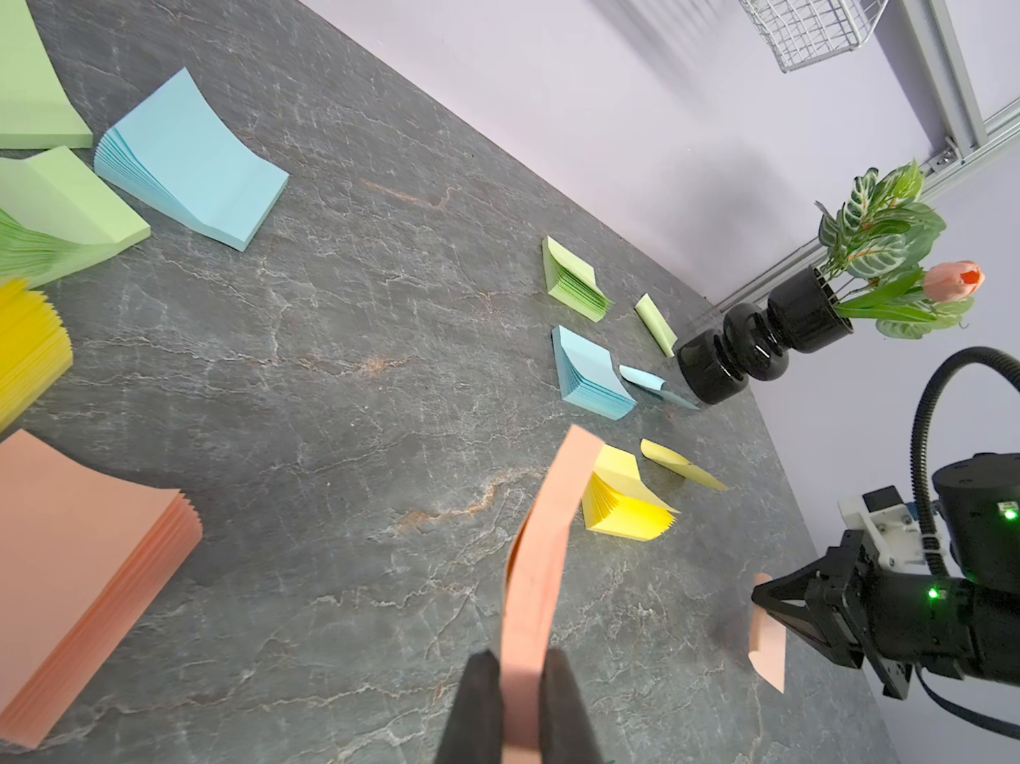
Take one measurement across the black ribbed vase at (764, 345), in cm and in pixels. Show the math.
Actual size ≈ 9.7 cm
Edge pixels: (739, 304), (781, 374)
Size in the image = √((781 - 739)² + (374 - 304)²) = 82 px
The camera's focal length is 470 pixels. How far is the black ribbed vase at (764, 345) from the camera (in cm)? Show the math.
Depth = focal length · actual size / size in the image = 470 · 9.7 / 82 = 55.6 cm
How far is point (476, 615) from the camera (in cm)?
28.1
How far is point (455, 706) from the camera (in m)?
0.079
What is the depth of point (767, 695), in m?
0.441
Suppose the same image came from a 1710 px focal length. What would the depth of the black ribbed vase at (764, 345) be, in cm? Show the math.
Depth = focal length · actual size / size in the image = 1710 · 9.7 / 82 = 202.3 cm
